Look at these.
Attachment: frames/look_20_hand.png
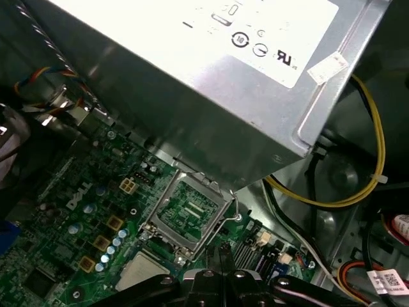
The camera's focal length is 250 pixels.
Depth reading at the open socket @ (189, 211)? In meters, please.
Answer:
0.22 m
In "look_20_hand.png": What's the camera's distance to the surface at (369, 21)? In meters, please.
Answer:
0.10 m
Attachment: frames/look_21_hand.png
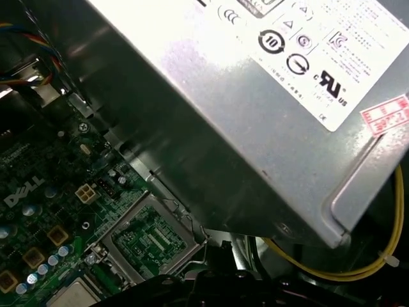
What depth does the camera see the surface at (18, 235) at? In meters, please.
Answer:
0.16 m
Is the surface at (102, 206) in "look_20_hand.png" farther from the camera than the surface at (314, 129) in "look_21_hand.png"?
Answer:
yes
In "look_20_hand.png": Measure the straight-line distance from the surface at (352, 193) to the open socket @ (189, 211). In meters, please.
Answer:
0.16 m
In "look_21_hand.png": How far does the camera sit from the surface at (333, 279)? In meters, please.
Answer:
0.14 m
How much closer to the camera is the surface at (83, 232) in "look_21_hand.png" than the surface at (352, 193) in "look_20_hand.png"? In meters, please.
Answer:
0.07 m
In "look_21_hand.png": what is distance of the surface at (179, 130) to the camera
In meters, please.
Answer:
0.07 m
